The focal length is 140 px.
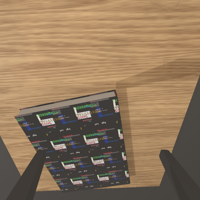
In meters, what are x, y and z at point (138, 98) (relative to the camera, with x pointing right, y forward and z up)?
(0.060, 0.232, 0.002)

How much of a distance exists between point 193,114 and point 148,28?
0.170 meters

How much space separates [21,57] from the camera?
18.6 cm

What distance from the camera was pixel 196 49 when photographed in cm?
19.9

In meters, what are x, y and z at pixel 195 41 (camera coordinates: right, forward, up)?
(0.121, 0.193, 0.074)

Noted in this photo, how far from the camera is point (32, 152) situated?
0.922 feet

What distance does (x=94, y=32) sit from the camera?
0.177 meters

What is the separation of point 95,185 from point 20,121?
0.220m

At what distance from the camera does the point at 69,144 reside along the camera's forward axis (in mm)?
247

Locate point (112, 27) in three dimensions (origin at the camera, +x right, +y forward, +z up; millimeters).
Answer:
(15, 176, 87)

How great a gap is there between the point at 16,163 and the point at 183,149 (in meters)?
0.348

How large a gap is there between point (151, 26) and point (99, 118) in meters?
0.139

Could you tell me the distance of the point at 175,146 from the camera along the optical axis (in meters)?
0.301

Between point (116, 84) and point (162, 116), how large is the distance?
0.103m

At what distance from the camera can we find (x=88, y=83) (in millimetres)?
213

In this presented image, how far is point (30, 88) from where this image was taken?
0.688ft

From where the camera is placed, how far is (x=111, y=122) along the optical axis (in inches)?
8.98
